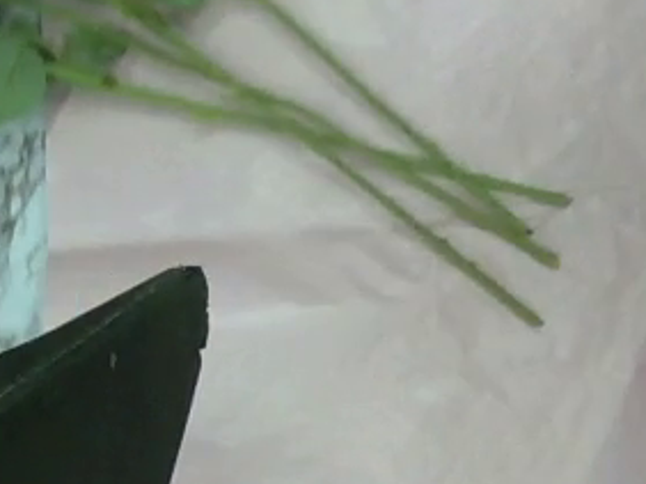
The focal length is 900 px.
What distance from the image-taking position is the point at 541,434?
438 millimetres

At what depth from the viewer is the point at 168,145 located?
1.492 ft

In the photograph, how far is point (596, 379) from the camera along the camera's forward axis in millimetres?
435

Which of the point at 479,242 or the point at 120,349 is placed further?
the point at 479,242

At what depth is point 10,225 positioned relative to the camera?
1.516ft

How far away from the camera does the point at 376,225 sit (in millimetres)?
445

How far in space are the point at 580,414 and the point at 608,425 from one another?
15mm

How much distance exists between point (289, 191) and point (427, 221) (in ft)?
0.23

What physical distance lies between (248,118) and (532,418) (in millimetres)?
203

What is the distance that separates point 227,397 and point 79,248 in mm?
101

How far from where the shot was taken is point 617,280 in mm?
434

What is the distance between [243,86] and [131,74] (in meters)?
0.06

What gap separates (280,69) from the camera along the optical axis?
44.9 cm

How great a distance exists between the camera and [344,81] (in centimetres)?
44.7

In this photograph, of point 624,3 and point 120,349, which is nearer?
point 120,349

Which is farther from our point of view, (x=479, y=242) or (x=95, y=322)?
(x=479, y=242)

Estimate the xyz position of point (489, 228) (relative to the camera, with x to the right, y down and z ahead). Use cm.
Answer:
(8.3, -0.7, 44.0)

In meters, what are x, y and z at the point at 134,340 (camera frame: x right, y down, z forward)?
(-0.025, 0.013, 0.127)

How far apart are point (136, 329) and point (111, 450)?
1.6cm

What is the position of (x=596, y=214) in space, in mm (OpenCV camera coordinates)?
(137, -13, 435)

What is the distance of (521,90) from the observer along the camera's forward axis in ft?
1.44
